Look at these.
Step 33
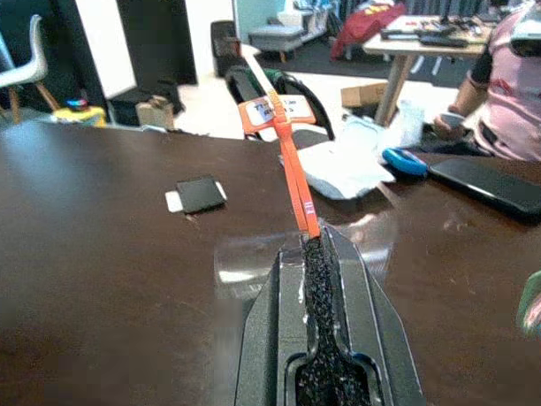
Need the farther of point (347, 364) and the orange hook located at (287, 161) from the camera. The orange hook located at (287, 161).
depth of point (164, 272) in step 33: Approximately 15.7 inches.
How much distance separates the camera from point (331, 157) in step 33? Approximately 20.8 inches.
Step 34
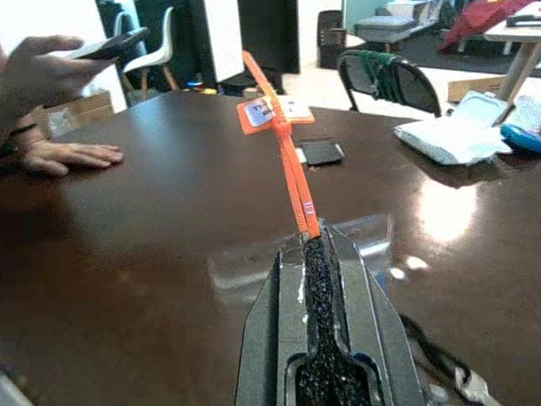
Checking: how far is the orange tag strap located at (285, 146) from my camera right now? Approximately 4.7 inches.
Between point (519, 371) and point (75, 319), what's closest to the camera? Point (519, 371).
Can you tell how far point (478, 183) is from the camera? Approximately 19.0 inches.
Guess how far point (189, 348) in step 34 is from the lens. Approximately 11.8 inches.
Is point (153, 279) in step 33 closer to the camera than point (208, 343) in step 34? Nope.
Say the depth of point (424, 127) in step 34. Approximately 22.6 inches.
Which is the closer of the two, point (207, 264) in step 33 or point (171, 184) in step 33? Point (207, 264) in step 33.
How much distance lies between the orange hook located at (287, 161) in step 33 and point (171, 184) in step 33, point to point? Approximately 18.6 inches.
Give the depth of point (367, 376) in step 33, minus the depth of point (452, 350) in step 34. -8.4 inches.
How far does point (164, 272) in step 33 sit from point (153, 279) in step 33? Approximately 0.6 inches.
